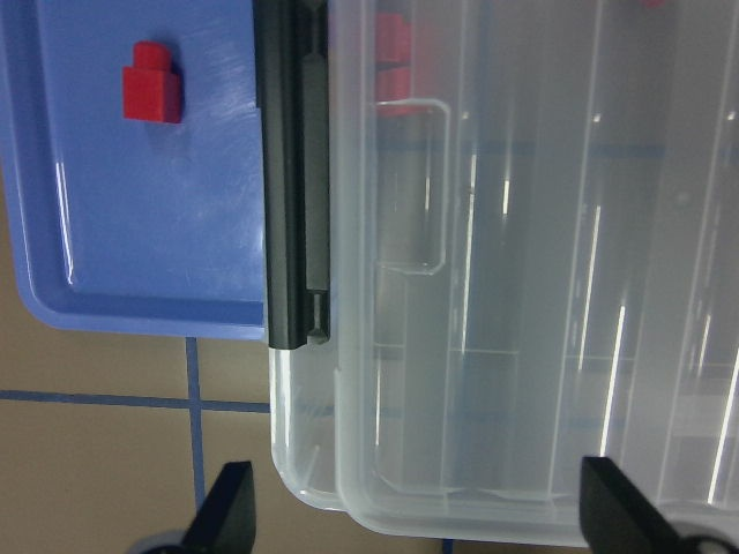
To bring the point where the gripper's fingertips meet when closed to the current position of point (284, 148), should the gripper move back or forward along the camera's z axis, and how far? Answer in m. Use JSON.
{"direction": "forward", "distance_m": 0.100}

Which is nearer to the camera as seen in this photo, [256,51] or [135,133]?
[256,51]

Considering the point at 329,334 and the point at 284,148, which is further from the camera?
the point at 329,334

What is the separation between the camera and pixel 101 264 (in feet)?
1.51

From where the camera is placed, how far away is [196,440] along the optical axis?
1.653 ft

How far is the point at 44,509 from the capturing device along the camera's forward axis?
533 millimetres

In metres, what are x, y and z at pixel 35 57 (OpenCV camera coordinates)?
(-0.264, -0.174, 0.417)

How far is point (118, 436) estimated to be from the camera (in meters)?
0.51

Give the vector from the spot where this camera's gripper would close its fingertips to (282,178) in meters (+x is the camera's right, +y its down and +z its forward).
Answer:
(-0.057, -0.107, 0.103)

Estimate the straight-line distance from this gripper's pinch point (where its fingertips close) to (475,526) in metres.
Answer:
0.16

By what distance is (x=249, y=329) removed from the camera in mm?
446

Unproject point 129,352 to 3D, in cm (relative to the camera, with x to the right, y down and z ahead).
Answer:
(-21.9, 6.6, 48.3)

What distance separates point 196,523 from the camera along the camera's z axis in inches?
4.51

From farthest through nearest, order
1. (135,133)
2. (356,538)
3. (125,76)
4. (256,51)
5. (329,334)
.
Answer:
1. (356,538)
2. (135,133)
3. (125,76)
4. (329,334)
5. (256,51)

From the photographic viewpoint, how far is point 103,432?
507mm

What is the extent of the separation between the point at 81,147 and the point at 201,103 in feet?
0.35

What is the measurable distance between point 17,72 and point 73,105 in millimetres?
42

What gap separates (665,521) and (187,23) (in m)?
0.44

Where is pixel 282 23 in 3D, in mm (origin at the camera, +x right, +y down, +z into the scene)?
(-41, -118, 246)

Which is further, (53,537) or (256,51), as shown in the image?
(53,537)

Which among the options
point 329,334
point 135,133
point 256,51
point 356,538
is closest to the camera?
point 256,51

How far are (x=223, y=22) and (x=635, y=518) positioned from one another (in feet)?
1.38

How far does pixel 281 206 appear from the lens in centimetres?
26.6

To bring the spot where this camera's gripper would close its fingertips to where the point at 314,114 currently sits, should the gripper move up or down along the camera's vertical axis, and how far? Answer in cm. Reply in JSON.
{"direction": "up", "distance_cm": 13.8}

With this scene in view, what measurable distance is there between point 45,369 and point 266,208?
35.5 cm

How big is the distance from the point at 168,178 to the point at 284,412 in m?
0.24

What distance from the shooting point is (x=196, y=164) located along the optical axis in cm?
43.6
